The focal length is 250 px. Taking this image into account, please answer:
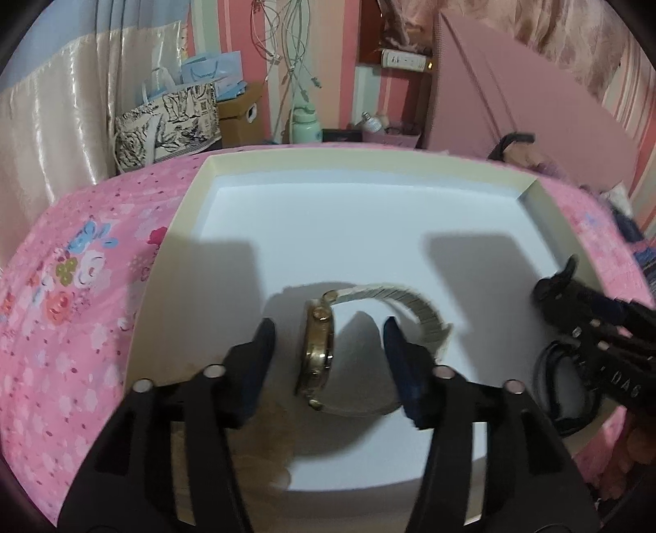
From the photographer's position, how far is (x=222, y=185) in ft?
0.635

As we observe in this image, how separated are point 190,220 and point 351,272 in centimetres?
11.2

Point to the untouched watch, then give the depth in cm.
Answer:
[318,349], 8.6 cm

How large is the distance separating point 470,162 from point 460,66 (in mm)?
664

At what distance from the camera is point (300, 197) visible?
19.2 cm

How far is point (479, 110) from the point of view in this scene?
61.2 cm

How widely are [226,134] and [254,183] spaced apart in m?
0.466

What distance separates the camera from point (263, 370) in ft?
0.292

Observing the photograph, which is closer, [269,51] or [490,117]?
[269,51]

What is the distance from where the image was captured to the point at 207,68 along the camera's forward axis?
1.708ft

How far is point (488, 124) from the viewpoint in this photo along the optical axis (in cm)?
64.6

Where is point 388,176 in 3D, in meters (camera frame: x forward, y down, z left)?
(0.201, -0.072, -0.051)

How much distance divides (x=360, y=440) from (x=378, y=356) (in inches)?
1.76

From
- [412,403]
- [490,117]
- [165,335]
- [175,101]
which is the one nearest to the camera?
[412,403]

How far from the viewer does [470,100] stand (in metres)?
0.592

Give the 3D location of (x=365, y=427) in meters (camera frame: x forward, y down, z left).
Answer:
(0.101, 0.079, -0.018)

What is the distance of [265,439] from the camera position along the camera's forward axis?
0.084m

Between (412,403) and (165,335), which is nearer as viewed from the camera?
(412,403)
